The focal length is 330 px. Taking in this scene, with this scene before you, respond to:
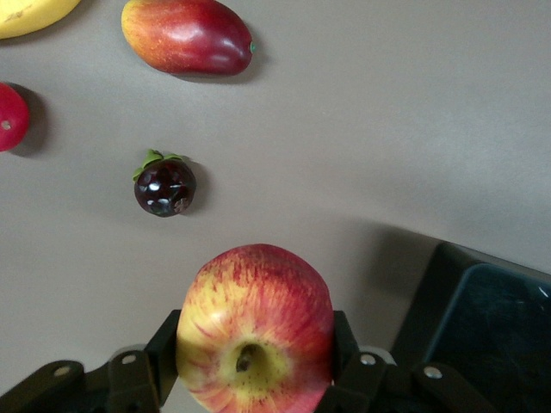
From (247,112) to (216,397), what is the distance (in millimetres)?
280

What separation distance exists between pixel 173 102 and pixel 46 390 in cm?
30.7

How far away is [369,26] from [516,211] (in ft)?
0.806

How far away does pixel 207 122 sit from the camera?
1.158 ft

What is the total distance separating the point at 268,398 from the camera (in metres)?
0.128

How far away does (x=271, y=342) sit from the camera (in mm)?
127

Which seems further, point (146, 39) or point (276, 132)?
point (276, 132)

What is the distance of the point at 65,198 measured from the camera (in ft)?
1.267

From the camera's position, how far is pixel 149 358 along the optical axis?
0.386ft

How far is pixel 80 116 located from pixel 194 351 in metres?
0.336

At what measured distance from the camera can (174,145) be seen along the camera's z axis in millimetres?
362

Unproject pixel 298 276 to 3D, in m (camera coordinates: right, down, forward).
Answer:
(0.008, 0.027, 0.136)

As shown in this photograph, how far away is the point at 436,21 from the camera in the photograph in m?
0.314

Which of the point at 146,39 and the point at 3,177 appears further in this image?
the point at 3,177

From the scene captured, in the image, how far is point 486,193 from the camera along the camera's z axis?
1.147ft

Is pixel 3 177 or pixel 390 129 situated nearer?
pixel 390 129

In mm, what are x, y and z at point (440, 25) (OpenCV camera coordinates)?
(154, -176, 314)

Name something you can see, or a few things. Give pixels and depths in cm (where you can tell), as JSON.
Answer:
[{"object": "apple", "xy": [256, 330], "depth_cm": 12.7}, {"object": "box", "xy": [491, 327]}, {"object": "small dark fruit", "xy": [164, 186], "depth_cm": 32.3}]
